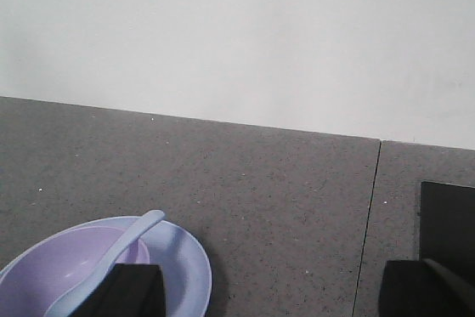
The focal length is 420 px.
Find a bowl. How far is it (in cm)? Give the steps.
Position in the image: (63, 260)
Edge pixels: (24, 252), (70, 287)
Size in the image = sqrt((70 - 24)**2 + (287 - 252)**2) = 58 px
Real size ~ 6.2 cm
Depth = focal length * real size / size in the image = 420 * 6.2 / 58 = 44.9 cm
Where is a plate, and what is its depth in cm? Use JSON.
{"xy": [176, 251], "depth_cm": 46.5}
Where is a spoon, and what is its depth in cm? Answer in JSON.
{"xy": [70, 299], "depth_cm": 43.3}
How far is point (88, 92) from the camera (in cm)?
78.7
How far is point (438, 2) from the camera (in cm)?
53.8
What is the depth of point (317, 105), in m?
0.667
